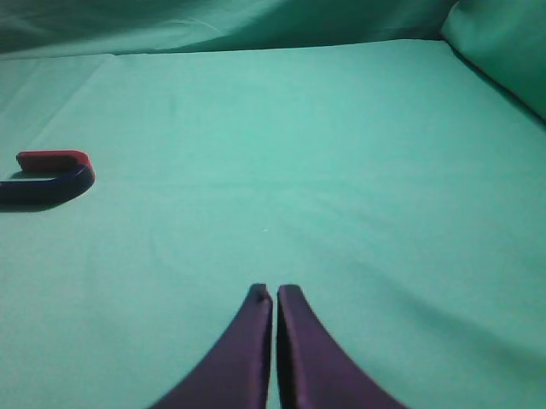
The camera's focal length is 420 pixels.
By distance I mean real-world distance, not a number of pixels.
A straight line from the spot at pixel [197, 77] to the spot at pixel [186, 325] would be 0.412 metres long.
Of the spot at pixel [479, 357] and the spot at pixel [275, 124], the one with the larger depth is the spot at pixel [275, 124].
Measured from the camera, the spot at pixel [401, 171] is 0.380 metres away.
The front-to-back separation from the spot at pixel [186, 325] back to the spot at pixel [197, 77] is 0.326 metres.
